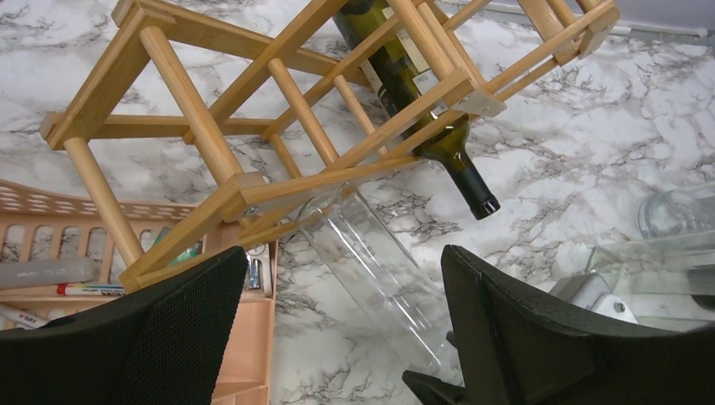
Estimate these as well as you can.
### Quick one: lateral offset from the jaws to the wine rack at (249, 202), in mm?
47 mm left

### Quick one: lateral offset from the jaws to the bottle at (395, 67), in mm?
46 mm right

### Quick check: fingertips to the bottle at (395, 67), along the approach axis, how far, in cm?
about 27.3 cm

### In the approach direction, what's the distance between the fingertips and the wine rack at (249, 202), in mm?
about 35 mm

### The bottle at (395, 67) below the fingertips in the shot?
no

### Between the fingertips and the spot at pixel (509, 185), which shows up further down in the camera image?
the fingertips

